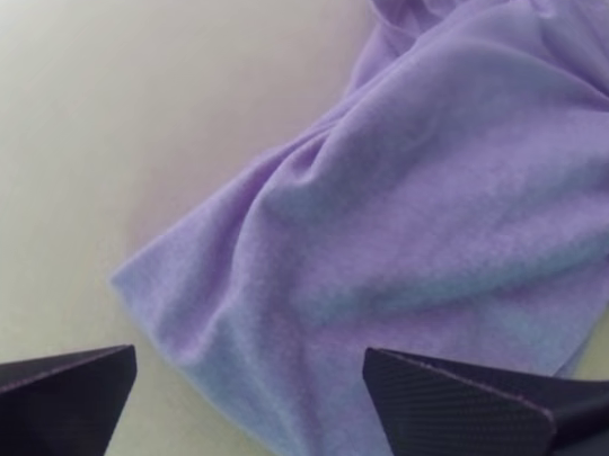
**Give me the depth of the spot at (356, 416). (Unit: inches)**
The camera is 4.9 inches from the spot at (356, 416).

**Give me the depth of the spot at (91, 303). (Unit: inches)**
The camera is 5.5 inches from the spot at (91, 303).

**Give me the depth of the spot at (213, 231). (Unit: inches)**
The camera is 5.1 inches from the spot at (213, 231).

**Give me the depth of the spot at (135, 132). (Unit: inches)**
The camera is 6.1 inches from the spot at (135, 132).

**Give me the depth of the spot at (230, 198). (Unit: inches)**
The camera is 5.1 inches from the spot at (230, 198).

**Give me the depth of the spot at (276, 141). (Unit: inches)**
The camera is 6.5 inches from the spot at (276, 141).

